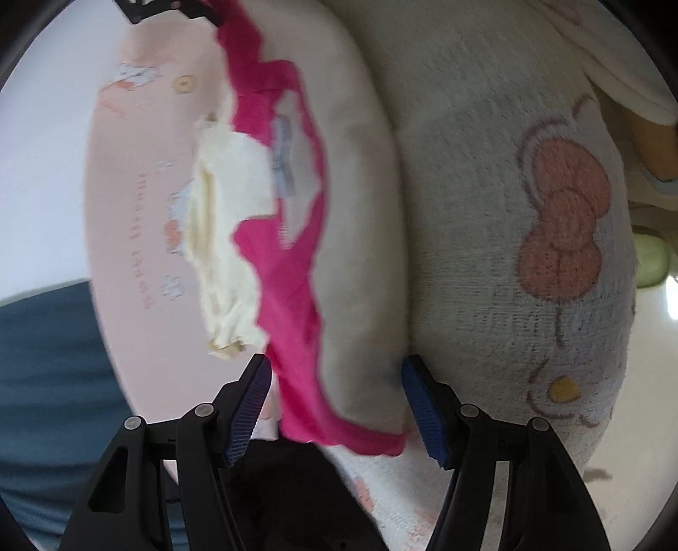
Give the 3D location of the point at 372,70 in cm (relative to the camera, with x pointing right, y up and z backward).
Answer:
(1.8, 10.6, -9.6)

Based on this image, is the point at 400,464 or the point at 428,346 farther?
the point at 400,464

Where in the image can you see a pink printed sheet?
(140, 177)

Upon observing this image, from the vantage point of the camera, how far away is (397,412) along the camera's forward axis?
0.126 m

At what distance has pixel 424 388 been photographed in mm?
88

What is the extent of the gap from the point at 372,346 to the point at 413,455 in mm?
103

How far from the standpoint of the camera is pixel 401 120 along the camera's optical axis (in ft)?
0.314

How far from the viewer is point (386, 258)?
0.352 feet

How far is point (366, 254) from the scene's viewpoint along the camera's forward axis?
0.107m

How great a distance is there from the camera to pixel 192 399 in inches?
18.97

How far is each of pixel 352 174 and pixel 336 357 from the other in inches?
3.21

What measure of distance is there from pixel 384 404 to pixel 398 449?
0.038 meters

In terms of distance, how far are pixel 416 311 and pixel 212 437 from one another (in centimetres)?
10.2

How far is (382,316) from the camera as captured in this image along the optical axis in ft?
0.374

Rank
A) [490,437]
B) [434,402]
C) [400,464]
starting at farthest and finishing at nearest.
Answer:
[400,464] → [434,402] → [490,437]

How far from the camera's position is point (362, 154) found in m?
0.097

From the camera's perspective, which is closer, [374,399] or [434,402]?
[434,402]

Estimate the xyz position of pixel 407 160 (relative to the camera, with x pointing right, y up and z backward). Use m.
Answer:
(0.030, 0.053, -0.101)
